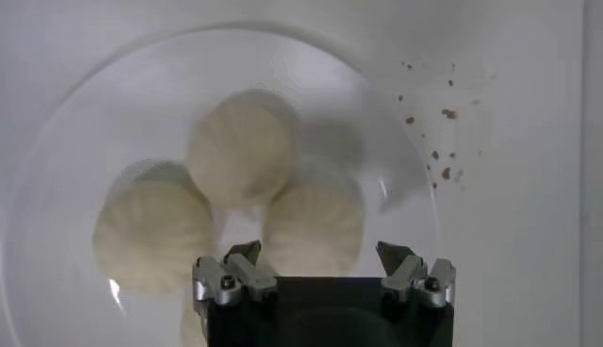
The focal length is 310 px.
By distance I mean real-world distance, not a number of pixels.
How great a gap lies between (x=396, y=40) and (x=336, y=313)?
0.245 m

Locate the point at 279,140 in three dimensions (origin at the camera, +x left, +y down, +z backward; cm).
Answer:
(1.9, -2.6, -22.7)

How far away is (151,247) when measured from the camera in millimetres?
196

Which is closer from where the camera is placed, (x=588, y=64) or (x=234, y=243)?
(x=234, y=243)

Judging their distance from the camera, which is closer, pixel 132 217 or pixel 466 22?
pixel 132 217

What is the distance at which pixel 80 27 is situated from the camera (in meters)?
0.238

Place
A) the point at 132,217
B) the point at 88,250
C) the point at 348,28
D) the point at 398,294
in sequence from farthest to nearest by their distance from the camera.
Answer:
the point at 348,28, the point at 88,250, the point at 132,217, the point at 398,294

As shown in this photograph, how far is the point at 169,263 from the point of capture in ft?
0.657

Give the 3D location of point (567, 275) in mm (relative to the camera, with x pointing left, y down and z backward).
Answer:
(-263, 101, -307)

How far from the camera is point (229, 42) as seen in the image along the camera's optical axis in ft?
0.756

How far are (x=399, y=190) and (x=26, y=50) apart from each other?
1.022 ft

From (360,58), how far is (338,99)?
5.5 centimetres

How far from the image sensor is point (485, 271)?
291mm

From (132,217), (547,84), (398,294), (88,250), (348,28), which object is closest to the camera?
(398,294)

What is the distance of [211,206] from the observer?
0.805 ft

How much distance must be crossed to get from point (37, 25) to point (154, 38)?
0.275 ft

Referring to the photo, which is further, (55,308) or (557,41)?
(557,41)

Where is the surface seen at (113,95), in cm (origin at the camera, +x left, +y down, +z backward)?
(13.6, -5.6, -21.8)

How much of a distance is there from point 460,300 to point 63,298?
1.061 ft

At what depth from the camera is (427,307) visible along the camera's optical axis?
5.68 inches

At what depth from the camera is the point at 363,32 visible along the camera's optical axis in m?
0.276

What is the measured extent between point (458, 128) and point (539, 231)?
0.435 ft

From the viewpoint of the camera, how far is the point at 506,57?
0.984 ft
